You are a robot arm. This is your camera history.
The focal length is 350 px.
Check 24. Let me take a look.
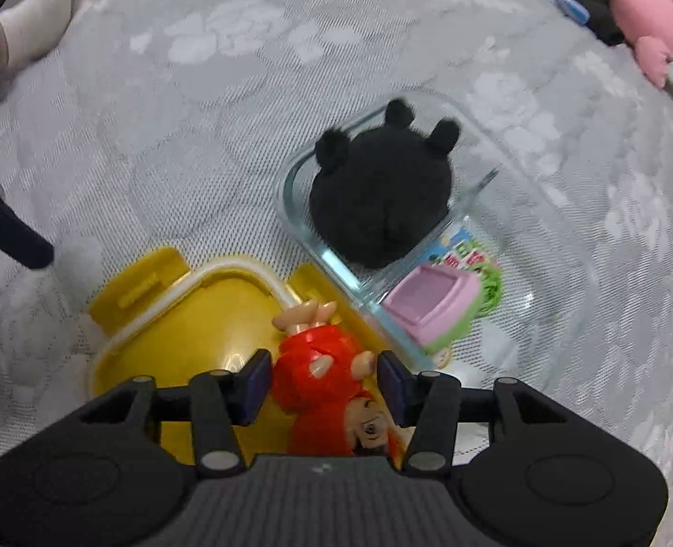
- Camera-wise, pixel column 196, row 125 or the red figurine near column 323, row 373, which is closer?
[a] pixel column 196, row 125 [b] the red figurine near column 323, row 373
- b
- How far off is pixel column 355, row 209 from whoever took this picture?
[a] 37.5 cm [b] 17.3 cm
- b
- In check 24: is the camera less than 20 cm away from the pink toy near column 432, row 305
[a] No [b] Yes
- b
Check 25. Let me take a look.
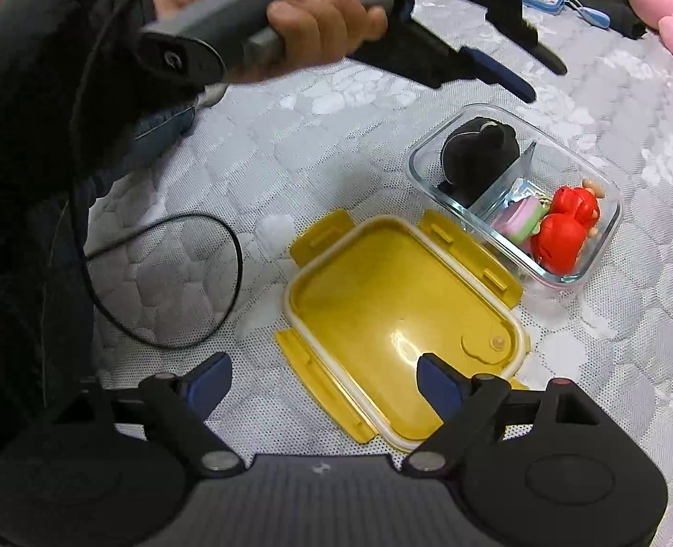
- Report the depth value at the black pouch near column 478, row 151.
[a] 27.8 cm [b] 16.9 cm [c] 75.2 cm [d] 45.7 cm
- a
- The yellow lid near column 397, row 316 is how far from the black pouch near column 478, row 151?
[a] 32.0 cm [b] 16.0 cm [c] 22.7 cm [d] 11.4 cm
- b
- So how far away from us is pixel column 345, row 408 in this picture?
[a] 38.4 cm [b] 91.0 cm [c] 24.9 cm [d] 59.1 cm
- c
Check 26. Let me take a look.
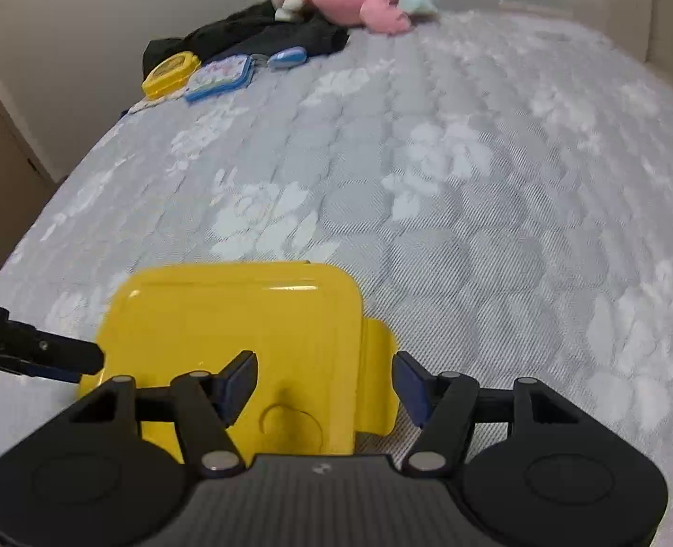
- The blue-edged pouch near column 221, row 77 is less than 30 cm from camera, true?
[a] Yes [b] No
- b
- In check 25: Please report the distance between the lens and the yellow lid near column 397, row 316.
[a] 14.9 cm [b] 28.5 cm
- b
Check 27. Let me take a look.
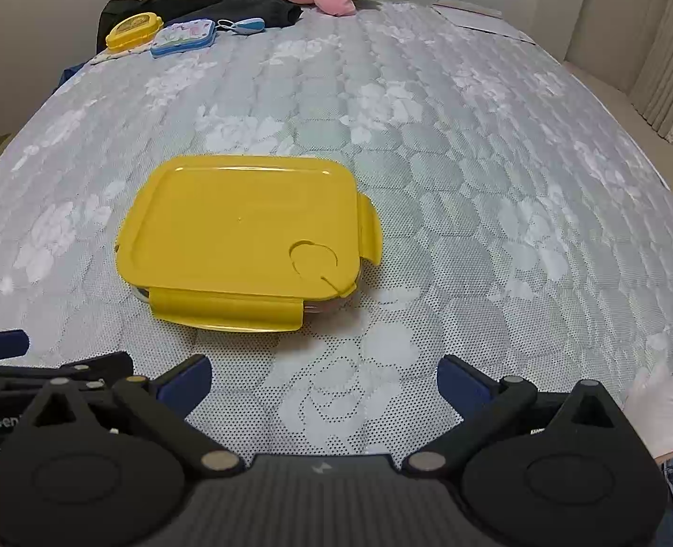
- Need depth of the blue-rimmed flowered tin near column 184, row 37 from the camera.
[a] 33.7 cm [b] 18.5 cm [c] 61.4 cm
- c
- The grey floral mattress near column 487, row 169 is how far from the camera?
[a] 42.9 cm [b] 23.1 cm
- a
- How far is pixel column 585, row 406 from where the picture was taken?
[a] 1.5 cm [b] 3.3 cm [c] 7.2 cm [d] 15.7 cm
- c
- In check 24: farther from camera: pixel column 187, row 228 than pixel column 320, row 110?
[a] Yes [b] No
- b
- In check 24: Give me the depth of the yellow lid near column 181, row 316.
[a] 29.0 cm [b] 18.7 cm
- b
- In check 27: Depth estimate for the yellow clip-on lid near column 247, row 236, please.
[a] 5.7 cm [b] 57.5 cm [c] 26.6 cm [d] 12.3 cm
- c
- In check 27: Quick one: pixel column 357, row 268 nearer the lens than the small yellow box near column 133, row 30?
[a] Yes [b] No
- a
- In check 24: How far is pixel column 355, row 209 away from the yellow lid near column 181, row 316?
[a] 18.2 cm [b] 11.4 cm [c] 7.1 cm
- b
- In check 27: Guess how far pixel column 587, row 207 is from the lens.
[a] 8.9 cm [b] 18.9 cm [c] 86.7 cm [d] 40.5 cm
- d
